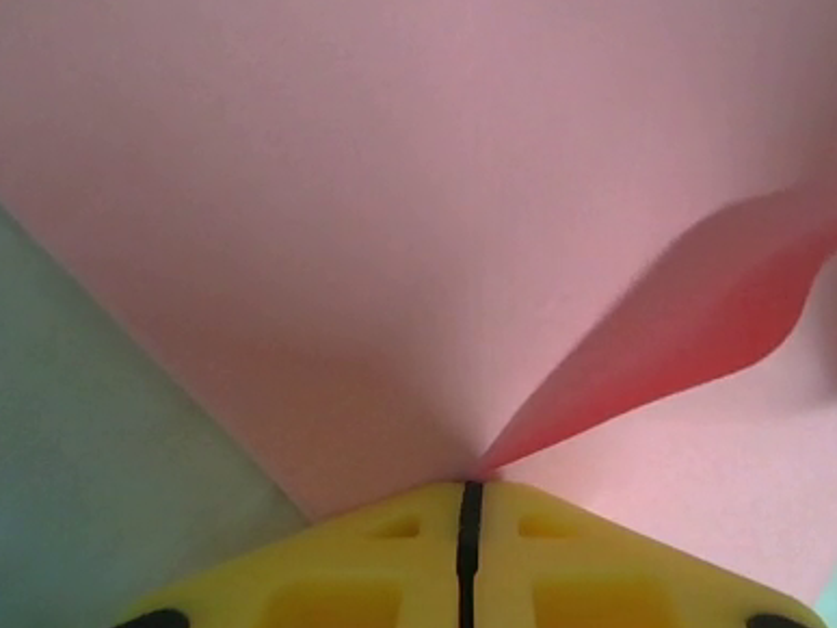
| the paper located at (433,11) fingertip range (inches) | 2 |
